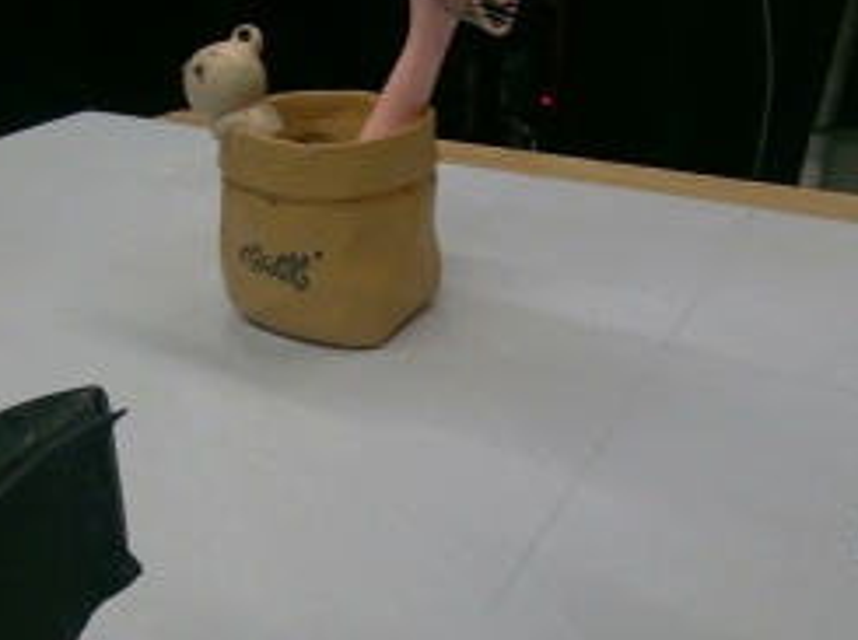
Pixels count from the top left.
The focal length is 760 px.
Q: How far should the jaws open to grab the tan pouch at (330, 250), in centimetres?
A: ~7.6 cm
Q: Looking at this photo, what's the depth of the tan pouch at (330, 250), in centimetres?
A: ~25.8 cm
